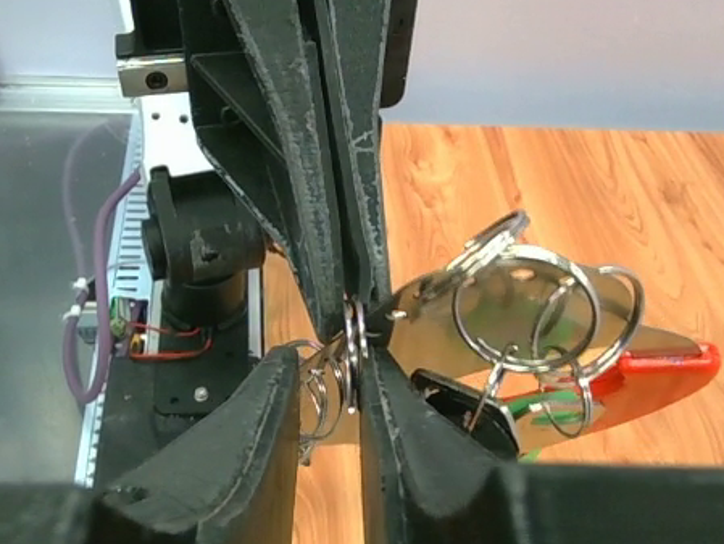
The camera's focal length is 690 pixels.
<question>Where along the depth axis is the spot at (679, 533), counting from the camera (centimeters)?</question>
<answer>3.3</answer>
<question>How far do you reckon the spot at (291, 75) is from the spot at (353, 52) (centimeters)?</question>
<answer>1.3</answer>
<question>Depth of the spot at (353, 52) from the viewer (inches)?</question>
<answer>5.3</answer>
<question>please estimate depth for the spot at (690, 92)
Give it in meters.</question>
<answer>0.835</answer>
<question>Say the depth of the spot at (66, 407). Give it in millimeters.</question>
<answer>493</answer>
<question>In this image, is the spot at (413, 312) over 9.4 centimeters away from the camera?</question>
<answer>Yes</answer>
